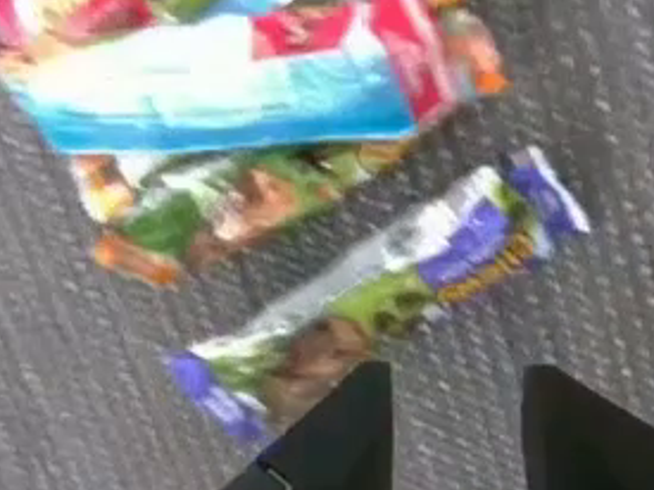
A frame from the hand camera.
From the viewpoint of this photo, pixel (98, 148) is 23 cm away.
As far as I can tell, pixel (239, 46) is 20 cm from the camera.
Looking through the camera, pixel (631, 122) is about 22 cm away.
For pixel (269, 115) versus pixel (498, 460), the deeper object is pixel (498, 460).
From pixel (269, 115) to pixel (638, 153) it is 11 cm.
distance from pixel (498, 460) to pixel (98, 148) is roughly 16 cm
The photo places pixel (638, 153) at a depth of 22 cm.
